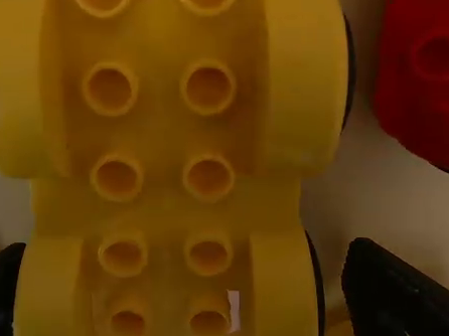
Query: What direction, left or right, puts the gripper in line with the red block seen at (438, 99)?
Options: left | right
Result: right
